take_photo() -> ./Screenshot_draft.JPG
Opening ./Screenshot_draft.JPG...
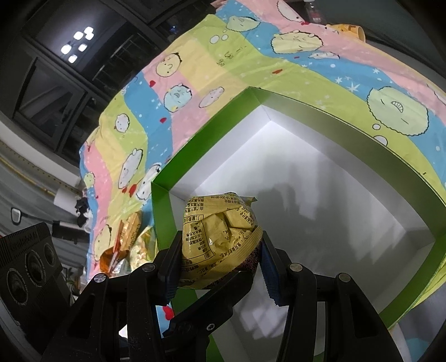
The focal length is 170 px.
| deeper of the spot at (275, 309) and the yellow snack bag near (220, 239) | spot at (275, 309) |
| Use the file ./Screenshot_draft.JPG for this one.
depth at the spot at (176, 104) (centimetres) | 52.5 |
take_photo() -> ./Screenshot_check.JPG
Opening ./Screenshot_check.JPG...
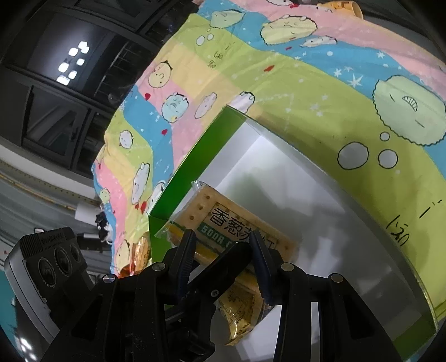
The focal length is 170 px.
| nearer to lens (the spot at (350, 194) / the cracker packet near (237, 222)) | spot at (350, 194) |
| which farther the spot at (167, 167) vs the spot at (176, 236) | spot at (167, 167) |
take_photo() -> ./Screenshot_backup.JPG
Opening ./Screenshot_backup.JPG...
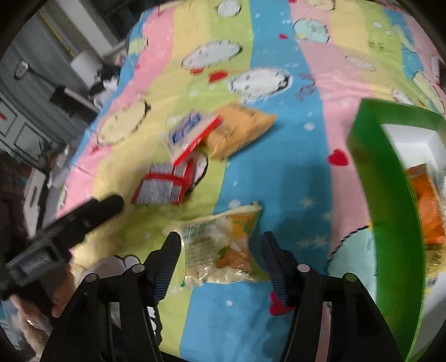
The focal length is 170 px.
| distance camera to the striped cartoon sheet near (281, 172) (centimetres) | 17.4 |
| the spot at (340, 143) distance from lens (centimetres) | 16.5 |
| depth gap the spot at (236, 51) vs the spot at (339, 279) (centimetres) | 25.7 |
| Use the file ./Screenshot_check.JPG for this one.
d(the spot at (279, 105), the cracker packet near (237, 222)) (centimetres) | 19.1 |
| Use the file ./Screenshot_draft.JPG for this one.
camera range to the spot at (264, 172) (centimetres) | 21.5 |
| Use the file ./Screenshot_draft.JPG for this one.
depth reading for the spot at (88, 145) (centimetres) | 62.3 |
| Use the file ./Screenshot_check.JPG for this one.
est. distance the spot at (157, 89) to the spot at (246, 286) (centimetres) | 62.1 |
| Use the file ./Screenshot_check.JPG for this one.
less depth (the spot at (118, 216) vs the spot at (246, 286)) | spot at (246, 286) |
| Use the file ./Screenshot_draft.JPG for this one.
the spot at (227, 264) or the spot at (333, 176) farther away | spot at (333, 176) |
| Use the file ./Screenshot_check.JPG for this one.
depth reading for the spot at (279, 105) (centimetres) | 22.6 |
